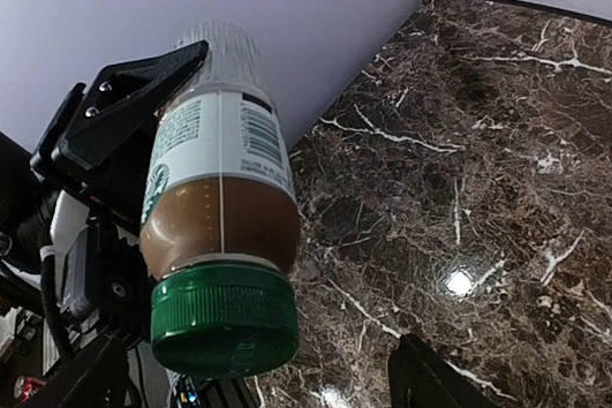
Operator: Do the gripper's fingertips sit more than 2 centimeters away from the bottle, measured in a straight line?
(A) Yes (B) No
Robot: (A)
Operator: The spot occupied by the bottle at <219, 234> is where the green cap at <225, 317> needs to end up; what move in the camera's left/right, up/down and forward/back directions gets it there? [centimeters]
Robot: 0.3 centimeters to the left, 1.7 centimeters up, 1.7 centimeters forward
